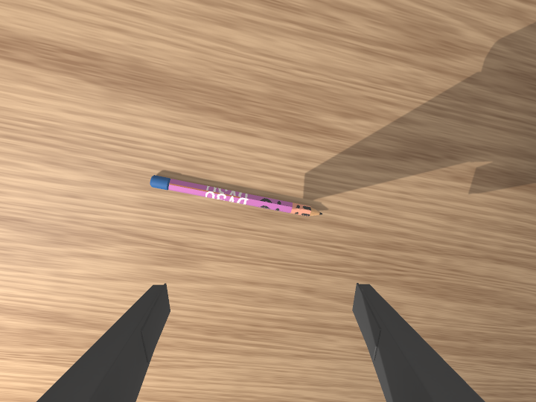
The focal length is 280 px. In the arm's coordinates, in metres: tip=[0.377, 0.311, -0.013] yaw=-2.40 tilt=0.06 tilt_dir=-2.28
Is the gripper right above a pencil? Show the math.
Pencil: pixel (231, 196)
Going straight down, the gripper lands at: (256, 228)
Error right in the picture ~ -0.015 m
Error up in the picture ~ 0.028 m
Picture right, in the arm's axes = (cos(yaw), sin(yaw)) = (cos(-2.40), sin(-2.40)) = (-0.737, -0.675)
Picture up, in the arm's axes = (-sin(yaw), cos(yaw)) = (0.675, -0.737)
Move = error right * picture right + error up * picture up = -0.015 * (-0.737, -0.675) + 0.028 * (0.675, -0.737) = (0.030, -0.011) m
Target = tip + move = (0.377, 0.311) + (0.030, -0.011) = (0.407, 0.300) m
Distance to move = sqrt(0.030**2 + (-0.011)**2) = 0.032 m
Lined up (within 0.02 m)? 0.032 >= 0.02, so no
